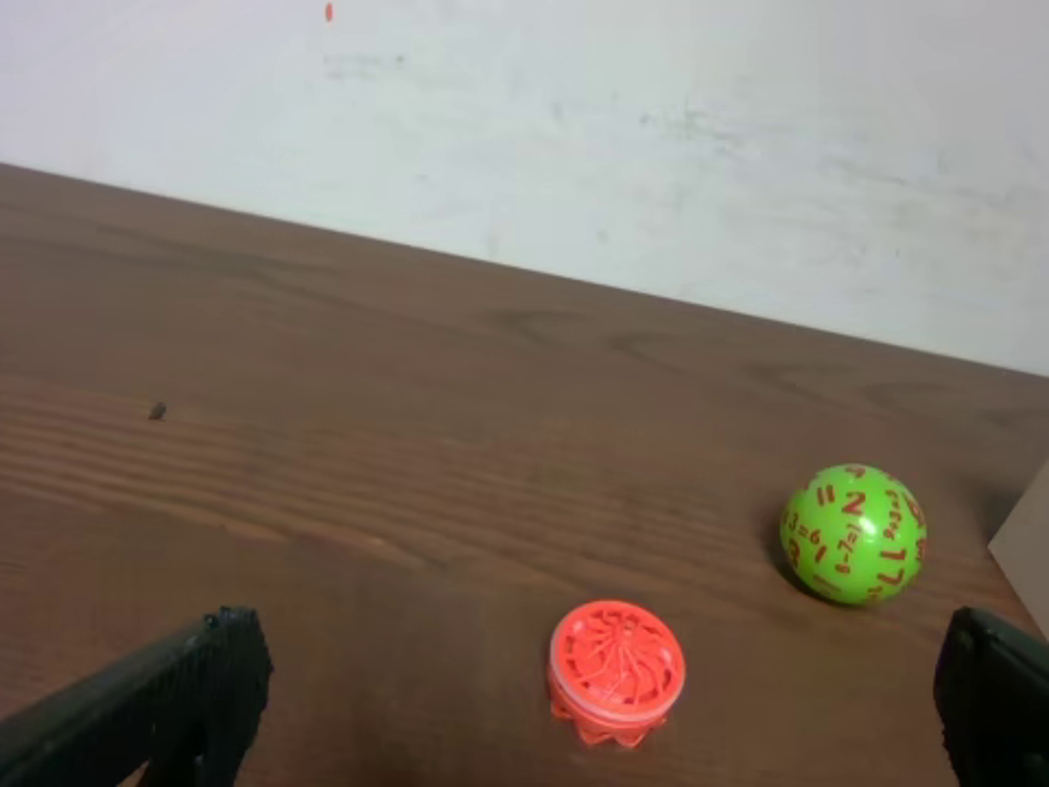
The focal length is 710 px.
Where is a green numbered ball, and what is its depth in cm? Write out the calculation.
Position in the image: (855, 521)
Edge pixels: (781, 534), (925, 534)
Span in pixels = 925 - 781 = 144 px
True span: about 6.4 cm
Distance = focal length * true span / span in pixels = 710 * 6.4 / 144 = 31.6 cm
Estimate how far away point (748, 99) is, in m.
0.52
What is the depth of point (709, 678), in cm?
29.6
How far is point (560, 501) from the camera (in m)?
0.37
